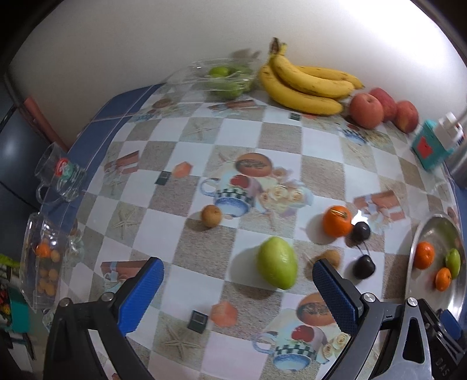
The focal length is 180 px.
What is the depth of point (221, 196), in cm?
22.5
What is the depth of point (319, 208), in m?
0.204
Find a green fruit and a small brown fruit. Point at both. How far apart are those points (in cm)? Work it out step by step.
Green fruit: at (276, 260), depth ≈ 15.2 cm
Small brown fruit: at (211, 214), depth ≈ 19.3 cm
Gap in the image plane ≈ 7.4 cm
Depth gap = 19.3 - 15.2 = 4.1 cm
Distance = √(gap in the image plane² + depth gap²) = √(7.4² + 4.1²) = 8.5 cm
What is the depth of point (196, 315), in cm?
16.7
